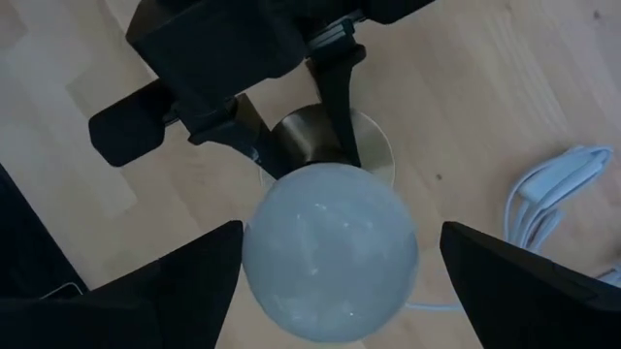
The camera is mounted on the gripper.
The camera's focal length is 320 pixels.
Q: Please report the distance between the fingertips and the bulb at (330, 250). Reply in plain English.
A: Straight-line range from the fingertips to the bulb at (330, 250): 1.2 centimeters.
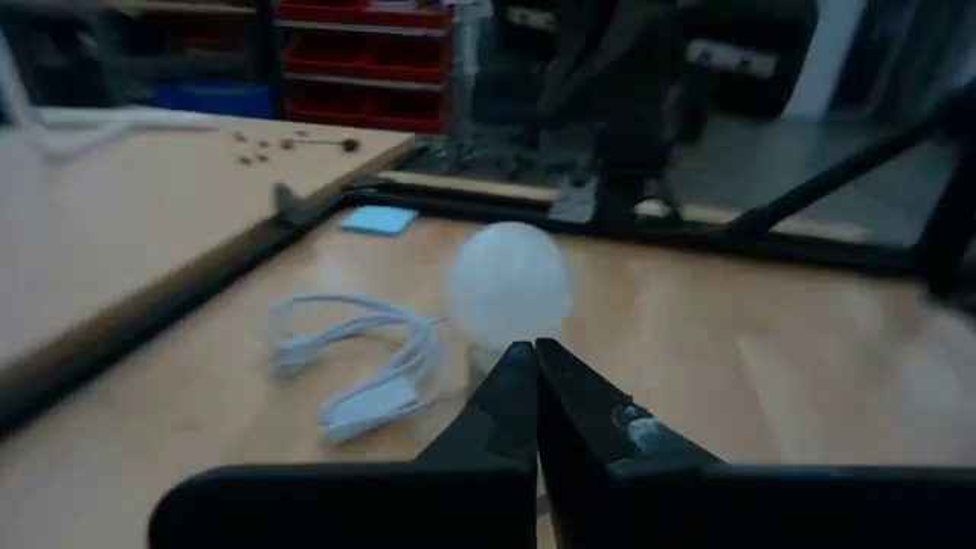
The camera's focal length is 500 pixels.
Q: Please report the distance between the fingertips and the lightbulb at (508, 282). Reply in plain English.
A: Straight-line range from the fingertips to the lightbulb at (508, 282): 11.9 centimeters.
